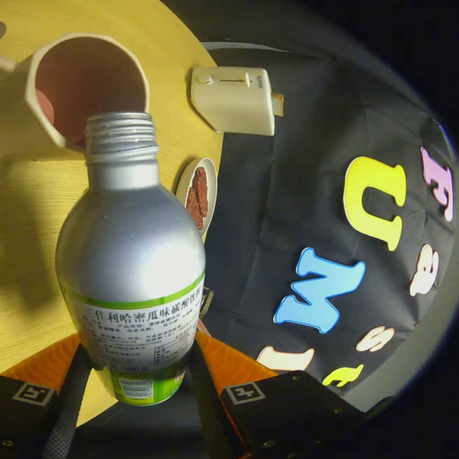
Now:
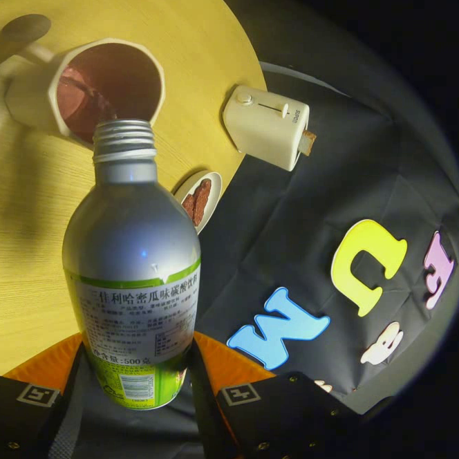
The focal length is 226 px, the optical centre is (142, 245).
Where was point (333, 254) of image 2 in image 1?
[342, 199]
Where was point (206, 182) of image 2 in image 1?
[200, 170]
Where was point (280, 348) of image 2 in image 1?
[329, 308]
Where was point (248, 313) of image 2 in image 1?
[284, 284]
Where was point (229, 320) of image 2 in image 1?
[269, 296]
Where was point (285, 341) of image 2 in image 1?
[330, 299]
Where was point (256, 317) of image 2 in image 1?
[292, 285]
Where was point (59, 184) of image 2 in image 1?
[61, 214]
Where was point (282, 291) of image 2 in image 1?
[308, 251]
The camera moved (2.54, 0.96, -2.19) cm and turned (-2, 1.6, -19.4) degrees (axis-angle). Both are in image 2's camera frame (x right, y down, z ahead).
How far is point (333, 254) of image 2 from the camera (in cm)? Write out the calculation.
Match in image 1: (342, 199)
Lens distortion: too large to triangulate
Estimated depth ≈ 51.7 cm
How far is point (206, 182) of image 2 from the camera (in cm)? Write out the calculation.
Match in image 1: (200, 170)
Lens distortion: too large to triangulate
Estimated depth ≈ 46.9 cm
